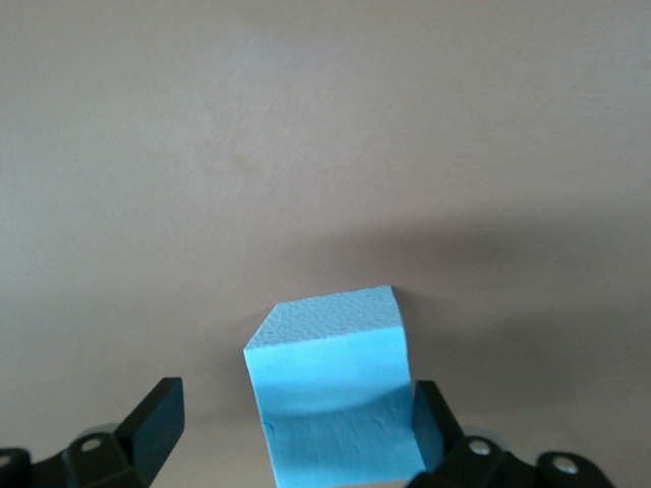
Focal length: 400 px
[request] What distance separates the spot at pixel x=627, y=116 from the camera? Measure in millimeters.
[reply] 172
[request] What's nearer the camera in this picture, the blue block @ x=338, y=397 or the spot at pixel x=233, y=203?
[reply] blue block @ x=338, y=397
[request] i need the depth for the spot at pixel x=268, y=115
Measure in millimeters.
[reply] 186
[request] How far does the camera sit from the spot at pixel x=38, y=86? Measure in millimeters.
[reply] 194
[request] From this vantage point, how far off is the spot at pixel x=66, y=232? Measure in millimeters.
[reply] 202
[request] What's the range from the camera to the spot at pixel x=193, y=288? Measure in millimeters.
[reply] 201
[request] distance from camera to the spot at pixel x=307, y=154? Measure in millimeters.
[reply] 187
